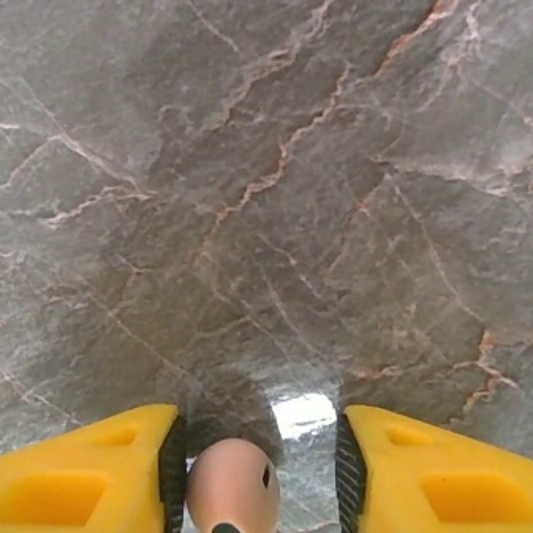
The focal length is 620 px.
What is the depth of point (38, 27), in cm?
7.9
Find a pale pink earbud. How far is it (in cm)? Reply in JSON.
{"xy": [233, 489], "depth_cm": 8.3}
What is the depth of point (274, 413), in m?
0.093
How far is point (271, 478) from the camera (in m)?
0.091
